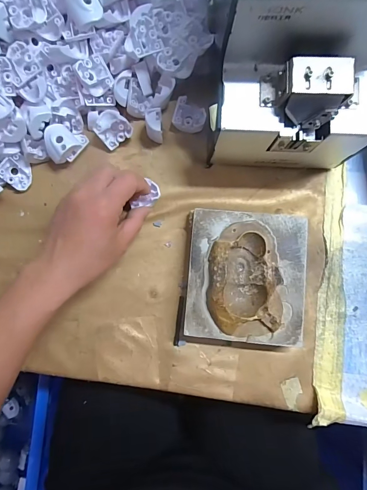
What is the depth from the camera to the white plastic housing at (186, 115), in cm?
32.5
